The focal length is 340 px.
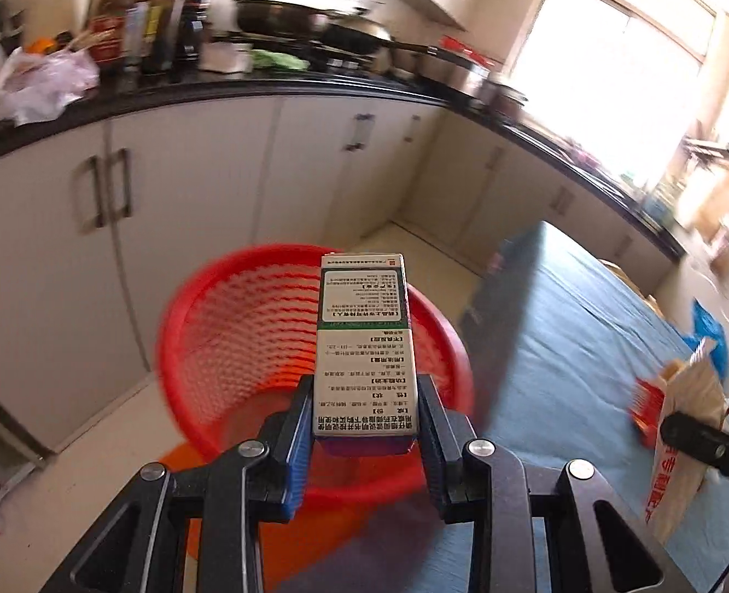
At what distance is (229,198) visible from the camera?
2.270 ft

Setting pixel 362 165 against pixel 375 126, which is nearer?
pixel 375 126

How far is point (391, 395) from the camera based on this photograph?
0.352 feet

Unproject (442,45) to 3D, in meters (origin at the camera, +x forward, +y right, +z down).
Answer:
(1.485, 0.443, -1.428)

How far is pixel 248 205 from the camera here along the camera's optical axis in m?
0.76

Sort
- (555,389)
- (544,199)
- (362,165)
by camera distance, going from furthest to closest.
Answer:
(544,199) > (362,165) > (555,389)

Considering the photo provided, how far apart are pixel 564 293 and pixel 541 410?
0.761ft

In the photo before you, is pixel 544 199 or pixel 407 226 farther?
pixel 407 226

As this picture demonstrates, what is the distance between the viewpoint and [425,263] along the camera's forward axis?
5.520 feet

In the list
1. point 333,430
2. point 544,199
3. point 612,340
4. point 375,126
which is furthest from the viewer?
point 544,199

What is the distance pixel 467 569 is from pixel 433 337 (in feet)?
0.56

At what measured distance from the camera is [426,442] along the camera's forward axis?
91 millimetres

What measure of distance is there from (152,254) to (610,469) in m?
0.78

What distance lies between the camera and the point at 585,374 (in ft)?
0.93

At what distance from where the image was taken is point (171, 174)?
0.51 metres

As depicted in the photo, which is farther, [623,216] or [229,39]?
[623,216]

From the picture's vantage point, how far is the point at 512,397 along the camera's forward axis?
0.746 ft

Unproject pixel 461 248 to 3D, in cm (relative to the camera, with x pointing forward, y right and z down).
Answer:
(176.2, 52.8, -26.1)

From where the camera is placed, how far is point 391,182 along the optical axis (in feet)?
4.78

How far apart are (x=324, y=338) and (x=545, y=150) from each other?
165.0cm

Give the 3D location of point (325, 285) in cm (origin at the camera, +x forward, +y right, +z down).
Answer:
(13.5, -1.6, -0.5)

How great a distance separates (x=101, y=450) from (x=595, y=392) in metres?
1.01

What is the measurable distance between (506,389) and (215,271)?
23.2 cm
